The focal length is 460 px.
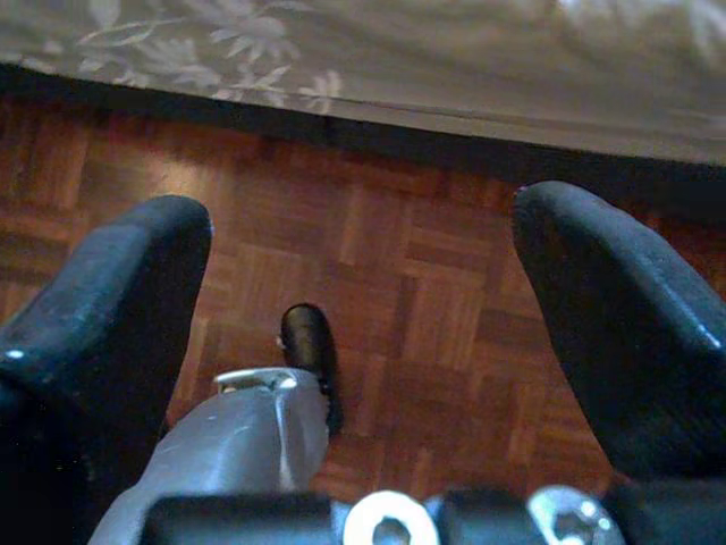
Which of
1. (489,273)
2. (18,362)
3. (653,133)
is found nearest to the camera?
(18,362)

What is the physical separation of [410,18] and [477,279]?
1.423 ft

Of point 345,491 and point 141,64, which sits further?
point 345,491

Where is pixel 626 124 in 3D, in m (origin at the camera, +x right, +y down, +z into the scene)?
(0.238, -0.127, 0.400)

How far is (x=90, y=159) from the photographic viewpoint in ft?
2.239

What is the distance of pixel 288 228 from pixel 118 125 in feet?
0.976

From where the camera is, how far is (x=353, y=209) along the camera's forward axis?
682 millimetres

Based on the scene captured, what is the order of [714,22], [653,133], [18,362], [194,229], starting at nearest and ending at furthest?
1. [18,362]
2. [194,229]
3. [714,22]
4. [653,133]

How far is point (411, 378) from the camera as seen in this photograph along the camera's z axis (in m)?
0.686

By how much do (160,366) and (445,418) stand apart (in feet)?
2.189

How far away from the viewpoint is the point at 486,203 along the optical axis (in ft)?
2.231

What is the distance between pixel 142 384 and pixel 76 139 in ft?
2.481

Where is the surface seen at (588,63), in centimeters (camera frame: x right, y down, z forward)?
(17.1, -15.3, 33.6)

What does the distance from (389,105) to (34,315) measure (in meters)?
0.431

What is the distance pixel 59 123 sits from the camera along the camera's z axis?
0.677 m

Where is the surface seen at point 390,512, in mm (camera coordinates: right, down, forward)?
(3, 26, 49)

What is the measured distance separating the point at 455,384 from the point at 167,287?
0.657 metres

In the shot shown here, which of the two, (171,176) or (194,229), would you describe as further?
(171,176)

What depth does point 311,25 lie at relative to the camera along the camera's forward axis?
34.9 cm

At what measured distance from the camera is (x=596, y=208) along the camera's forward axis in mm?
77

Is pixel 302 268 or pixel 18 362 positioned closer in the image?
pixel 18 362

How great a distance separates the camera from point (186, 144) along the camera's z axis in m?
0.677

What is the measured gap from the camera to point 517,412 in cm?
68.4
